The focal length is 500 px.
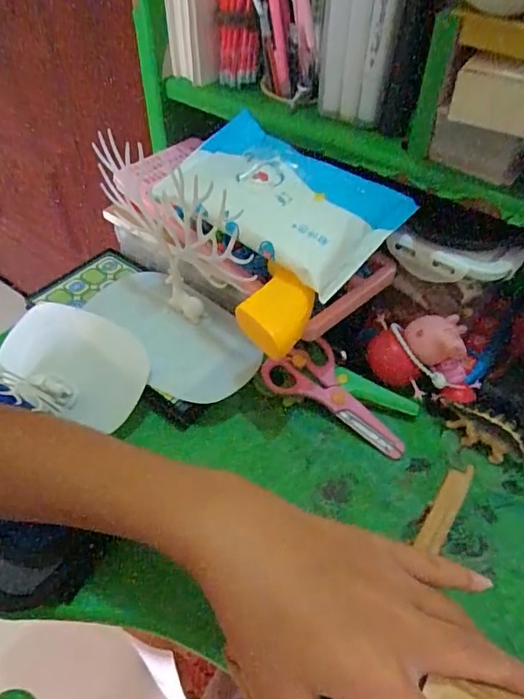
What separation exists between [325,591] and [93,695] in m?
0.83

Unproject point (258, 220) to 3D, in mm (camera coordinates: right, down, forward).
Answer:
(-2, -90, 351)

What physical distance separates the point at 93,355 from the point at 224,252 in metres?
0.14

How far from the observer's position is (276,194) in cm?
36.0

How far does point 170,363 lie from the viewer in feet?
1.30

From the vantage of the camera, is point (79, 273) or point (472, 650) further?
point (79, 273)

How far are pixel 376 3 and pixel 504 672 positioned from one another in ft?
1.31

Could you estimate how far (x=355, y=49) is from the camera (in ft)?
1.22

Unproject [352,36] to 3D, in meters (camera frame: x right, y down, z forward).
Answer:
(0.066, -0.229, 0.366)

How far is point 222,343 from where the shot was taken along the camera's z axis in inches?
16.61

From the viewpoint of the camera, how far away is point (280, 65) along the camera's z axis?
42.2cm

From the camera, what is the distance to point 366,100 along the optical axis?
38.2cm

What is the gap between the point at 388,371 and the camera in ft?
1.30

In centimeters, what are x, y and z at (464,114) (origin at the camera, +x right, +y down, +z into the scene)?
(13.1, -15.2, 32.5)

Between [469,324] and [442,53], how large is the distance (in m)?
0.19

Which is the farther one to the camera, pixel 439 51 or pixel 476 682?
pixel 439 51

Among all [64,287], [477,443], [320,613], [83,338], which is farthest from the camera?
[64,287]

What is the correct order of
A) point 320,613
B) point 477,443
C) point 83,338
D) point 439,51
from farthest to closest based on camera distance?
point 83,338
point 477,443
point 439,51
point 320,613

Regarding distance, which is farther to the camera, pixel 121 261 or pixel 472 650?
pixel 121 261

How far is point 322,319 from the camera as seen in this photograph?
0.36 meters

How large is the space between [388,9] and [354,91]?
0.06 metres

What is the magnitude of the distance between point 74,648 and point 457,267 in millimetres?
910

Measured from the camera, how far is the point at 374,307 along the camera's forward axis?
0.41m
